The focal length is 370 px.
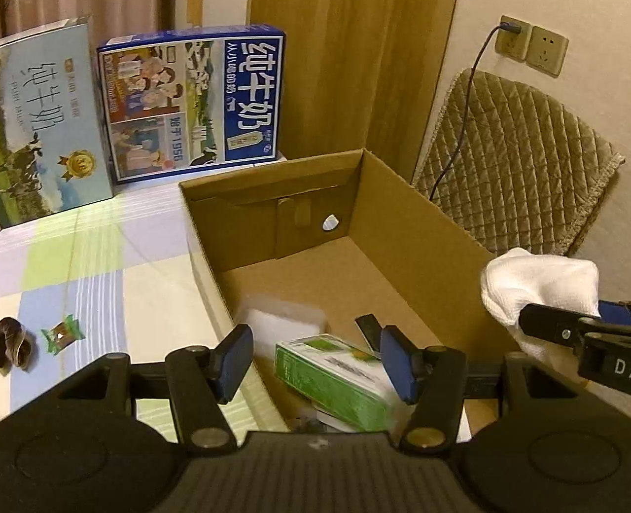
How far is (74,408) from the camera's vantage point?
0.197 feet

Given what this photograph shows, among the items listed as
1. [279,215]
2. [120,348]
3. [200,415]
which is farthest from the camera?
[279,215]

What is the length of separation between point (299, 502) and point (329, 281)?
376 mm

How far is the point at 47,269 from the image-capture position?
377mm

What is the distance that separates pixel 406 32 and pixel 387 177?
51.4cm

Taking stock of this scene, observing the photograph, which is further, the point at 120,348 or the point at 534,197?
the point at 534,197

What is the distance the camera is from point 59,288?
0.361 m

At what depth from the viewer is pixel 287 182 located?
0.372 m

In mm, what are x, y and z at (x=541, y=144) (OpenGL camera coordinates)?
(423, 206, -576)

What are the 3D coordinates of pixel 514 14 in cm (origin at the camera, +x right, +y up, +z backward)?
(41.5, 49.9, -55.9)

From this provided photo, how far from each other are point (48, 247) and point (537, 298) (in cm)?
53.6

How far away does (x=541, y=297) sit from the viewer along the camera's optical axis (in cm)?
17.4

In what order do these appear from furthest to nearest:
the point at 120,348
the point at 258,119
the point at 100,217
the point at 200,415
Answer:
the point at 258,119
the point at 100,217
the point at 120,348
the point at 200,415

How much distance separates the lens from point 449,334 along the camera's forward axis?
355 mm

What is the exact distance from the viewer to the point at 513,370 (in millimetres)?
81

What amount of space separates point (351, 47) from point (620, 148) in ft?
1.828

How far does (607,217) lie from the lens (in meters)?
0.538

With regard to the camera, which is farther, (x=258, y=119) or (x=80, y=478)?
(x=258, y=119)

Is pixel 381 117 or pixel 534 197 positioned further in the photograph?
pixel 381 117

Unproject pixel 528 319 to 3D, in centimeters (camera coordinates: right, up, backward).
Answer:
(11.2, -3.4, -16.9)

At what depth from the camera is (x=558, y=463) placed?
45 millimetres

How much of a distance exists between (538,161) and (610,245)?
0.224 meters

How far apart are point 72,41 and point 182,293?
34.0cm
